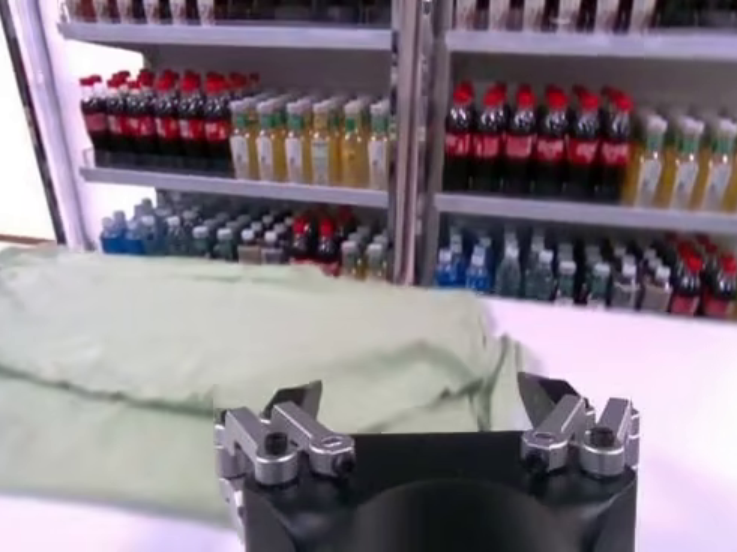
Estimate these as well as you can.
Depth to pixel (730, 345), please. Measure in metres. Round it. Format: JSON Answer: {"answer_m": 0.41}
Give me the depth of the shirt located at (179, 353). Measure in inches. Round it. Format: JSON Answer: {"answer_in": 16}
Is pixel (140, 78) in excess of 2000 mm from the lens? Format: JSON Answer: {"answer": false}
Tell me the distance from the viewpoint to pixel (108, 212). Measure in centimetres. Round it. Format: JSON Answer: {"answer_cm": 225}
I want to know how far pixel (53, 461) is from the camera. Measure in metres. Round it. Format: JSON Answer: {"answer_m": 0.31}
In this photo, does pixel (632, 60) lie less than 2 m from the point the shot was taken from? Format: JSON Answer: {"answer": true}
